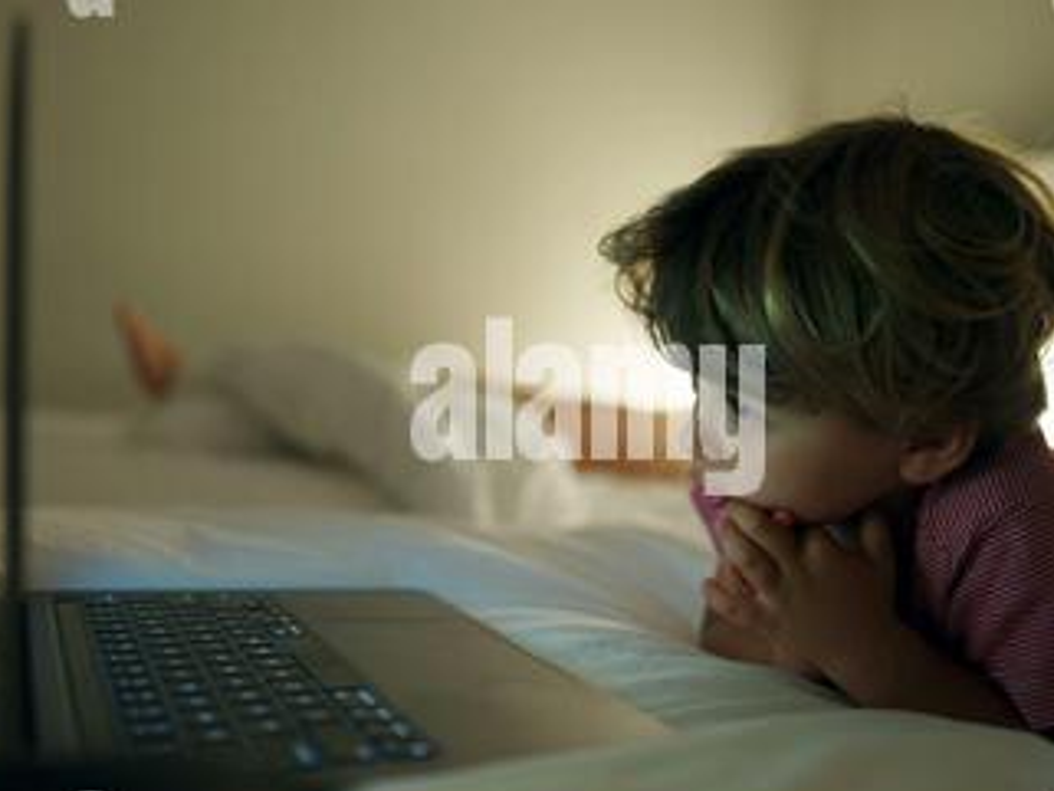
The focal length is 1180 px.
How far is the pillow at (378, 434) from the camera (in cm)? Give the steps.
Endpoints: (224, 349), (563, 523)
Physical span ≈ 32.2 cm
Span in the image = √((563 - 224)² + (523 - 349)²) = 381 px
Distance from the camera = focal length · physical span / span in the image = 1180 · 32.2 / 381 = 99.7 cm
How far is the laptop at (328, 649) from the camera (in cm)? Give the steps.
Endpoints: (12, 24), (653, 732)
Physical span ≈ 29.0 cm
Span in the image = √((653 - 12)² + (732 - 24)²) = 955 px
Distance from the camera = focal length · physical span / span in the image = 1180 · 29.0 / 955 = 35.8 cm
